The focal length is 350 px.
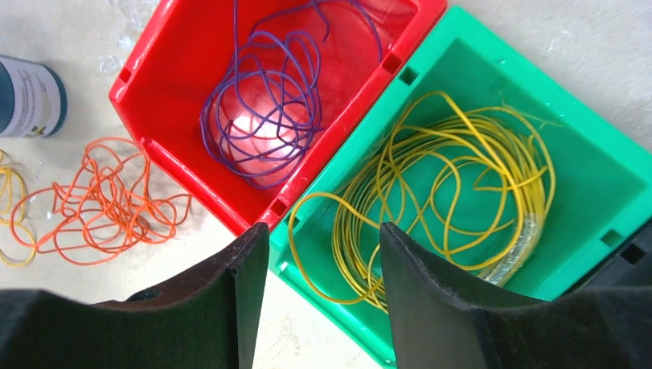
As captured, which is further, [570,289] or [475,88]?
[475,88]

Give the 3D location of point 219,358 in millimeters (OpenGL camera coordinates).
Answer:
(-24, -40, -79)

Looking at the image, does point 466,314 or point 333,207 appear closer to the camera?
point 466,314

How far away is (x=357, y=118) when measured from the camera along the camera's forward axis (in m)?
0.165

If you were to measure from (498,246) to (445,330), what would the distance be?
168 millimetres

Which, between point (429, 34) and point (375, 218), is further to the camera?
point (375, 218)

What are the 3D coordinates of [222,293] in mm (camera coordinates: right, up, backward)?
(-25, -26, -82)

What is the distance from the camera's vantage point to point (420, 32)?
154mm

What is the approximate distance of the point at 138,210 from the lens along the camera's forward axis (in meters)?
0.259

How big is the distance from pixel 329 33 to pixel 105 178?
0.704 ft

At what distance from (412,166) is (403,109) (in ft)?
0.213

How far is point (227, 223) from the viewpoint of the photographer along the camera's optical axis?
22.8 centimetres

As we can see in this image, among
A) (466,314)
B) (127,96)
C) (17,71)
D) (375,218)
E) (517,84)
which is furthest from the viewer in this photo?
(17,71)

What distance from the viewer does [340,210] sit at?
0.236 m

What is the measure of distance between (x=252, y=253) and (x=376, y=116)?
0.286 feet

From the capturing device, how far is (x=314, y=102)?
0.749 feet

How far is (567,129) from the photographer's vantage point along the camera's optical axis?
14.7cm

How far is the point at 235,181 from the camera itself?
9.92 inches

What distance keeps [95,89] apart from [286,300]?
23.4cm

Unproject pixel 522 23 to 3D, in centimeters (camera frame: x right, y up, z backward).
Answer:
(12.1, 9.8, -21.3)

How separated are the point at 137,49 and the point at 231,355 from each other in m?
0.171

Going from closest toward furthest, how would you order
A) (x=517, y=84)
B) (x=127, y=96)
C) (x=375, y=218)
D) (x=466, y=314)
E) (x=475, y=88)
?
(x=466, y=314), (x=517, y=84), (x=475, y=88), (x=127, y=96), (x=375, y=218)

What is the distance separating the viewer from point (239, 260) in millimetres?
99
